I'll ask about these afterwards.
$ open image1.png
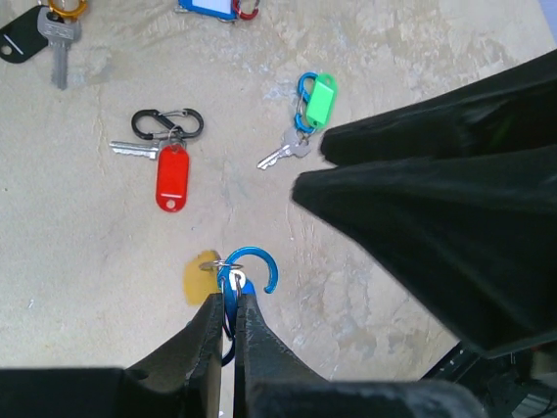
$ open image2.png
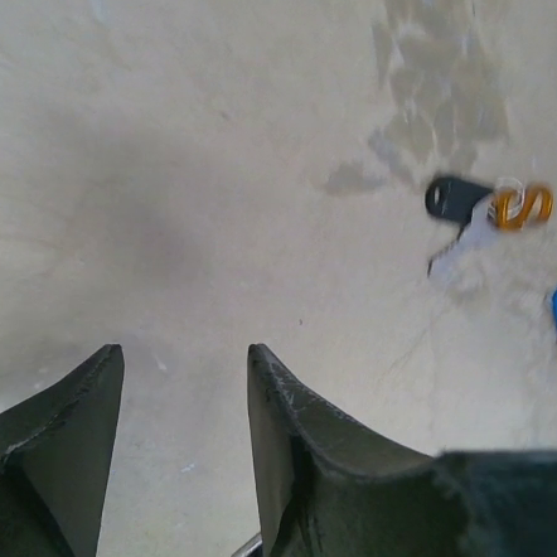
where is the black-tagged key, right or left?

Right.

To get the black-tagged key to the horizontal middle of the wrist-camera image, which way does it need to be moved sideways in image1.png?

Right.

